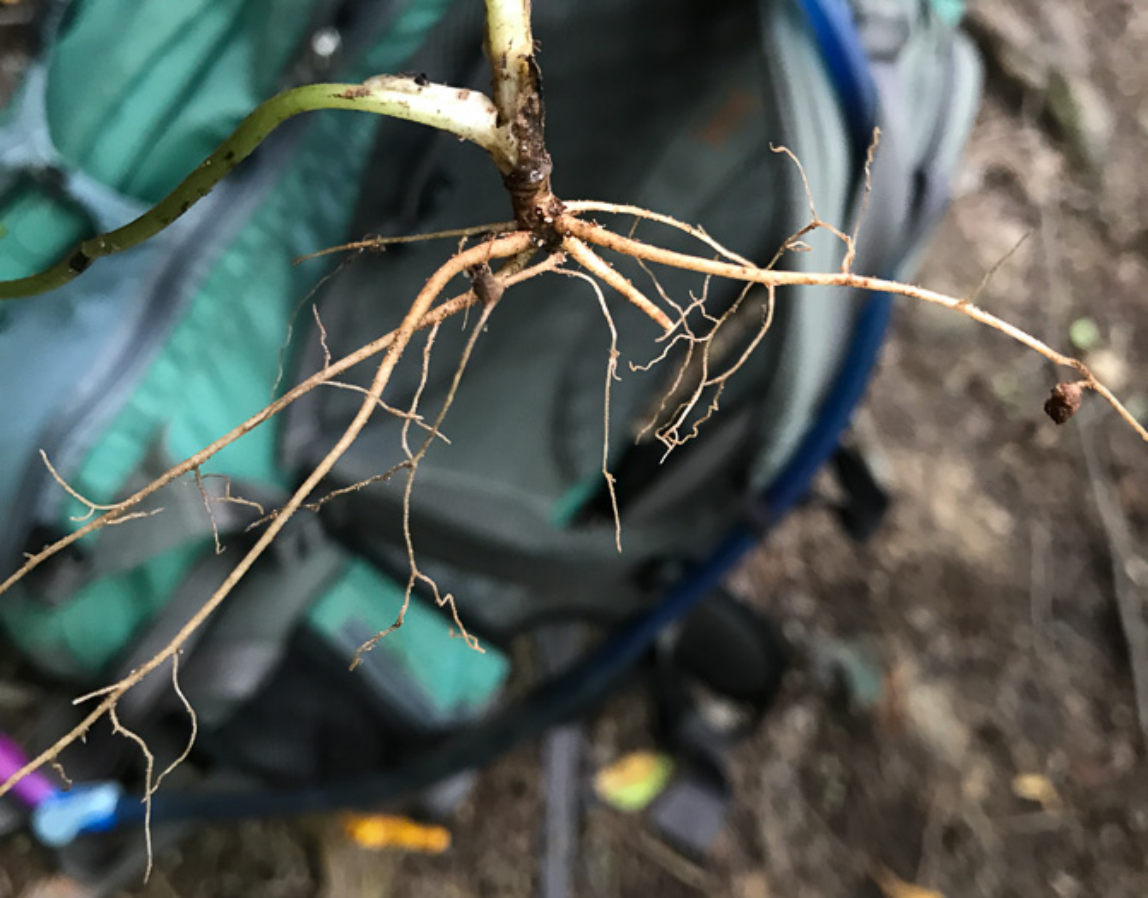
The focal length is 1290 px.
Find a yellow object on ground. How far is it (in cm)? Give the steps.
Position in the image: (396, 833)
Edges: (343, 825), (449, 840)
Span in pixels = sqrt((449 - 343)^2 + (840 - 825)^2) = 107 px
Actual span: about 6.3 cm
Depth = focal length * actual span / span in pixels = 1290 * 6.3 / 107 = 76.0 cm
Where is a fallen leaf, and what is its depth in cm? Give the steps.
Position in the image: (633, 780)
Edges: (597, 796), (673, 762)
Span in pixels = sqrt((673 - 597)^2 + (796 - 762)^2) = 83 px
Actual span: about 5.1 cm
Depth = focal length * actual span / span in pixels = 1290 * 5.1 / 83 = 79.3 cm
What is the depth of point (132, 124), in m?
0.648
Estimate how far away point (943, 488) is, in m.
0.888
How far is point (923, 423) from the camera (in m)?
0.905
